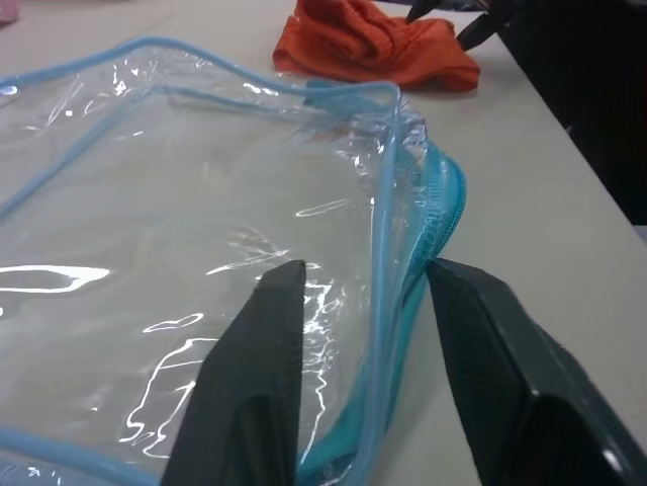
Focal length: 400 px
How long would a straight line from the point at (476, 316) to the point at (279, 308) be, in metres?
0.035m.
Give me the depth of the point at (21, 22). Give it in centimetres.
36.3cm.
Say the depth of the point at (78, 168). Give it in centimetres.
19.0cm.
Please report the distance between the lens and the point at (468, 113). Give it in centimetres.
29.6cm.
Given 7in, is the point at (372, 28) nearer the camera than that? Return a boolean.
False
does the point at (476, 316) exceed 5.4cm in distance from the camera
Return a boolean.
True
